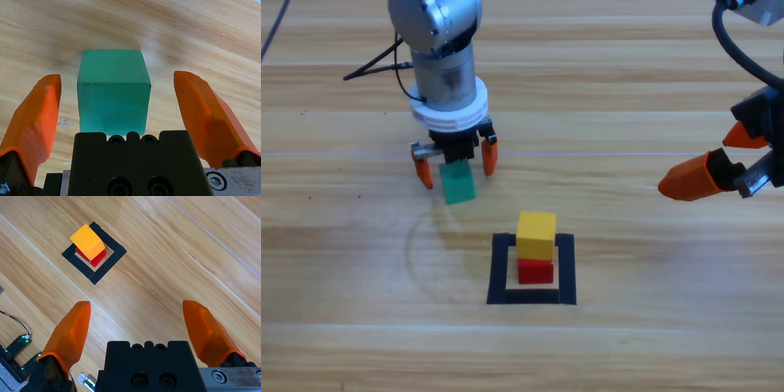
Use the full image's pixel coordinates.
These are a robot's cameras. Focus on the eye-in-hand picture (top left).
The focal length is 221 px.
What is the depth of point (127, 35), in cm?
14.7
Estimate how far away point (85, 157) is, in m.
0.072
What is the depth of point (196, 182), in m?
0.063
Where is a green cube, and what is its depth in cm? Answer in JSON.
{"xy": [114, 95], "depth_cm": 11.9}
